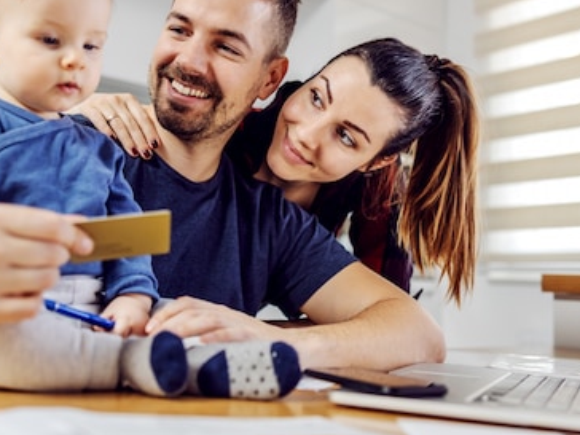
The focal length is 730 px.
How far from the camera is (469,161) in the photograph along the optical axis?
1672 mm

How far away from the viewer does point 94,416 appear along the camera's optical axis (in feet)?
1.60

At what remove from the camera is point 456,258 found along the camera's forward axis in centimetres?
167

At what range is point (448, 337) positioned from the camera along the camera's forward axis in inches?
123

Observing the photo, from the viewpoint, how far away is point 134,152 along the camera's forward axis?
1227 mm

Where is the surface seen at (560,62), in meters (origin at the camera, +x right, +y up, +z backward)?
(1.04, 0.60, -2.86)

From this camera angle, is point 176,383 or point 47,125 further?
point 47,125

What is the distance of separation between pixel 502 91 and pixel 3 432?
2907 millimetres

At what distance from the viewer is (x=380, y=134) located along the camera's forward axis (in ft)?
4.79

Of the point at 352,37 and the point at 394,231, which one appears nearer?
the point at 394,231

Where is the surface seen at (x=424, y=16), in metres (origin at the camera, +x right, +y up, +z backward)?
(0.59, 0.89, -3.23)

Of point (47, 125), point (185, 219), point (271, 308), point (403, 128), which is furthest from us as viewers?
point (271, 308)

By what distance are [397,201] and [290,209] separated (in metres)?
0.41

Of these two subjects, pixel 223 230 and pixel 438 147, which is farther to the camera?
pixel 438 147

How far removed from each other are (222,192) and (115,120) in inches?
9.4

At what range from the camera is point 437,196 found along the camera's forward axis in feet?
5.40

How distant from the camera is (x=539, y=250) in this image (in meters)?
2.88

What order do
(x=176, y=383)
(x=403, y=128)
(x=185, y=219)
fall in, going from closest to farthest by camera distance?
(x=176, y=383) → (x=185, y=219) → (x=403, y=128)

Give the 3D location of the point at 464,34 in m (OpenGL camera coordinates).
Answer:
(0.77, 0.82, -3.26)

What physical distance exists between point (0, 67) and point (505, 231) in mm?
2445

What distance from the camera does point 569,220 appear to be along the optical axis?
9.12ft

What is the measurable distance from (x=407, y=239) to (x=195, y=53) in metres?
0.69

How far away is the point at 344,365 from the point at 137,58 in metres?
1.78
